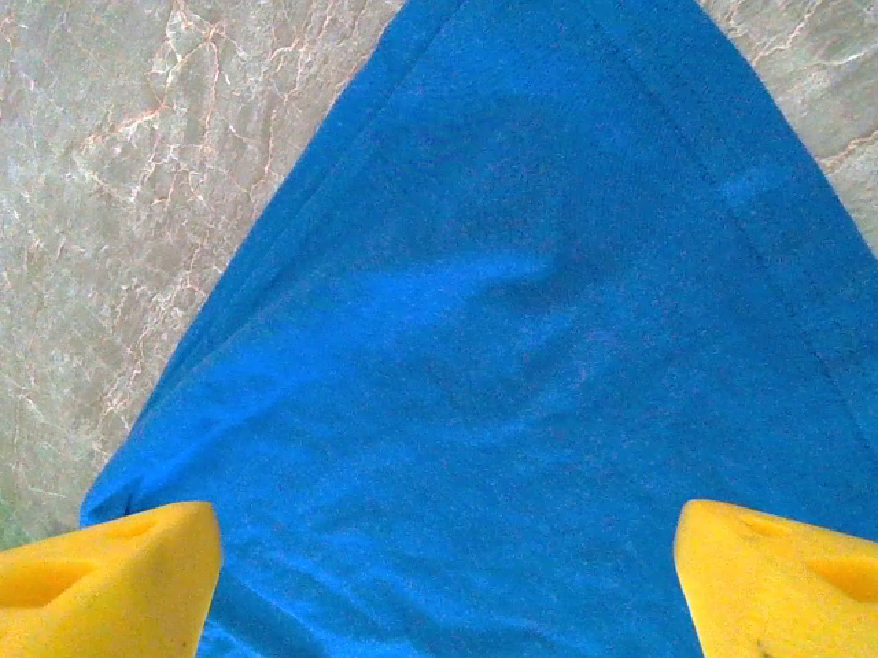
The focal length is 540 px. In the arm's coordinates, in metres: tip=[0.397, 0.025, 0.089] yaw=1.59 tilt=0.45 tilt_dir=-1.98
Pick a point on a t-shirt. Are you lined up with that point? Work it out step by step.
T-shirt: pixel (521, 315)
Going straight down, the gripper lands at: (541, 389)
Error right in the image: about -0.007 m
Error up in the image: about 0.021 m
Image right, in the arm's axes = (cos(yaw), sin(yaw)) = (cos(1.59), sin(1.59)) = (-0.019, 1.000)
Image up, in the arm's axes = (-sin(yaw), cos(yaw)) = (-1.000, -0.019)
Move = error right * image right + error up * image up = -0.007 * (-0.019, 1.000) + 0.021 * (-1.000, -0.019) = (-0.021, -0.007) m
Target = tip + move = (0.397, 0.025) + (-0.021, -0.007) = (0.376, 0.018) m
Distance to move = sqrt((-0.021)^2 + (-0.007)^2) = 0.022 m
Lined up (within 0.02 m)? 0.022 >= 0.02, so no
